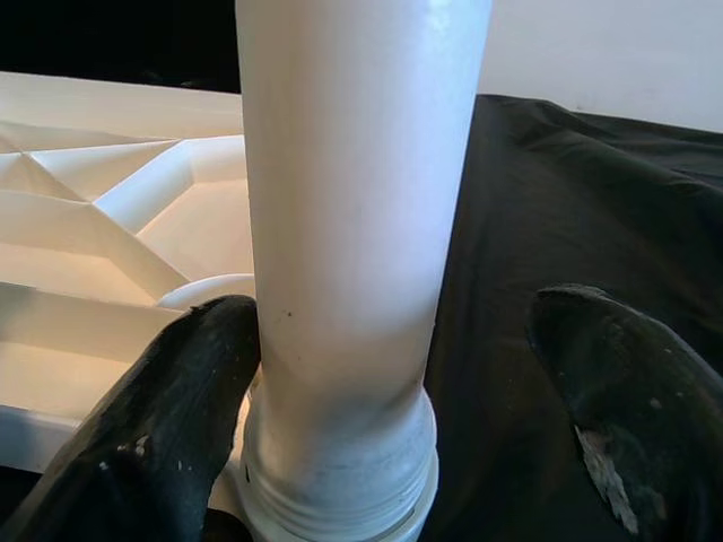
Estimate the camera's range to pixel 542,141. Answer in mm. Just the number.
403
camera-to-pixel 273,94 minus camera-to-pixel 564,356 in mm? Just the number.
-23
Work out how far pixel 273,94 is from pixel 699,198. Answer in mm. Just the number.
342
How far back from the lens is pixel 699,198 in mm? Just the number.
306
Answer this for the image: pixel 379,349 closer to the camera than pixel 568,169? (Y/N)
Y
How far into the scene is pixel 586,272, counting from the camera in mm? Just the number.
256
